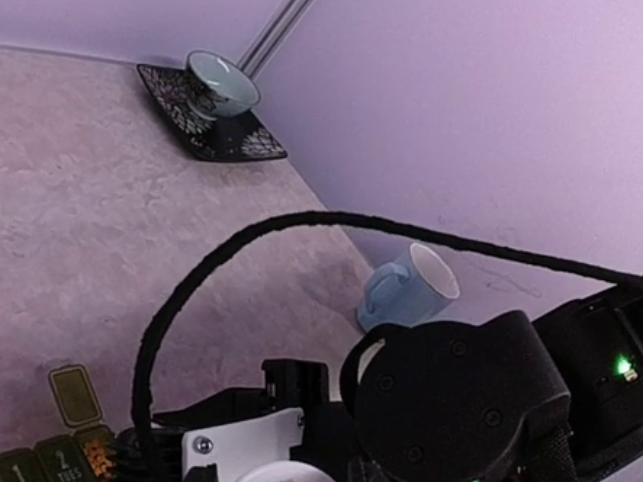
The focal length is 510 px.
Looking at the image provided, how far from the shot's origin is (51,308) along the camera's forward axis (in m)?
0.353

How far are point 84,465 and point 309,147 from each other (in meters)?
0.695

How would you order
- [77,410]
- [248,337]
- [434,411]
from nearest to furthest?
[434,411] < [77,410] < [248,337]

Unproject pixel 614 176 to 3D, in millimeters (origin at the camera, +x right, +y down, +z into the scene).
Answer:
(406, -86, 626)

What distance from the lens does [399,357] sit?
0.168 m

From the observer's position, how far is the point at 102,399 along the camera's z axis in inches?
13.12

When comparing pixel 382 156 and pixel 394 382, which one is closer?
pixel 394 382

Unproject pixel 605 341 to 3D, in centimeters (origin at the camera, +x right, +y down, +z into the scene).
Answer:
(13.5, 4.7, 21.4)

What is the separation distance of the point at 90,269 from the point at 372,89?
56.1cm

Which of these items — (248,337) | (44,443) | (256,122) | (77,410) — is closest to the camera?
(44,443)

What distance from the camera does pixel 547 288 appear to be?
27.28 inches

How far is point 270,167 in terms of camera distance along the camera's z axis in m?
0.751

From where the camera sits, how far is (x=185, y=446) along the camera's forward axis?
18.2cm

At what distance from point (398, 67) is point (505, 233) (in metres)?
0.306

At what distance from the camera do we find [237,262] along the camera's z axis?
21.55 inches

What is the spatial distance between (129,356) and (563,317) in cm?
30.8

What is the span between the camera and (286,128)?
0.906 meters

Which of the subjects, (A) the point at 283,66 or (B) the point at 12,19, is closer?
(B) the point at 12,19

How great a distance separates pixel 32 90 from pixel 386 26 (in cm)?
54.6

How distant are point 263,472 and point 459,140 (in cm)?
72.0

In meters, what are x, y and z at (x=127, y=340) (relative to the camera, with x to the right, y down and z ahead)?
(-0.154, 0.080, 0.383)

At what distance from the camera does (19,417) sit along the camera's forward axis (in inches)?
11.03

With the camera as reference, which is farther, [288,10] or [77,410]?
[288,10]
